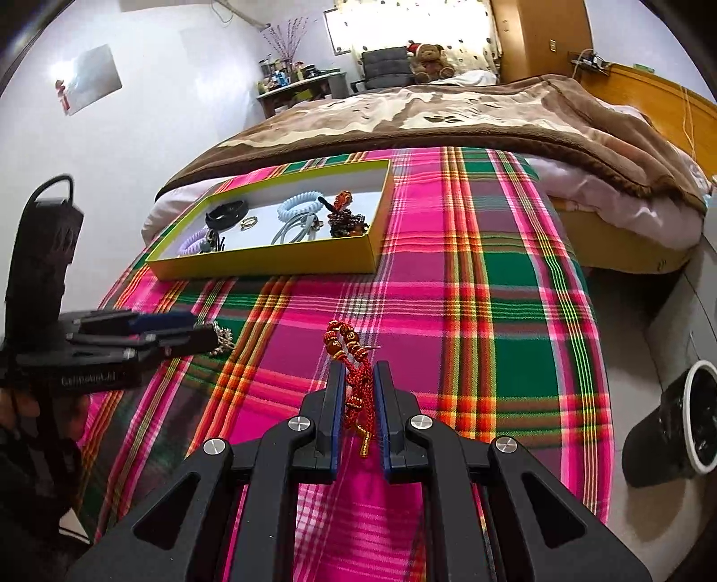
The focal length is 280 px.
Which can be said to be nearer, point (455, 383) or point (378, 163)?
point (455, 383)

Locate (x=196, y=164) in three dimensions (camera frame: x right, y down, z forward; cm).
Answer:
(-53.3, -45.3, 72.6)

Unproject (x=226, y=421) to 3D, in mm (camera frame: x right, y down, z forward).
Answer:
(-79, 74, 145)

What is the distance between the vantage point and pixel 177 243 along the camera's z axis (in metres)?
0.308

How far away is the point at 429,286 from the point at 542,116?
3.602 feet

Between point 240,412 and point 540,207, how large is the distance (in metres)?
0.302

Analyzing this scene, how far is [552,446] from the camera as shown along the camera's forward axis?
0.311 ft

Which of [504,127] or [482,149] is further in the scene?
[504,127]

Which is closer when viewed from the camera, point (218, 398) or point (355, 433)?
point (355, 433)

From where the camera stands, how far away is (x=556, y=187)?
39.1 cm

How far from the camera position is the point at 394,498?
10.1cm

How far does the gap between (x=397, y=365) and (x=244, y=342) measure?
0.359 ft

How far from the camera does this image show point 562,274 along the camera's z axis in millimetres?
159

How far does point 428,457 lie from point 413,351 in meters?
0.092

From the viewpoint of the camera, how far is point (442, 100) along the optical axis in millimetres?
979

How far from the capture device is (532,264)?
0.171 m

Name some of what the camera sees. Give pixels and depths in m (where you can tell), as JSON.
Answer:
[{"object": "brown blanket", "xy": [426, 117], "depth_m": 0.752}, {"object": "red beaded bracelet", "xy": [354, 358]}, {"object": "plaid cloth", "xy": [471, 278], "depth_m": 0.176}, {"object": "black bin", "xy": [677, 421]}, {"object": "yellow-green tray", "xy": [269, 264], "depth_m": 0.217}]

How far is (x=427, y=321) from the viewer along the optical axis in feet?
0.538
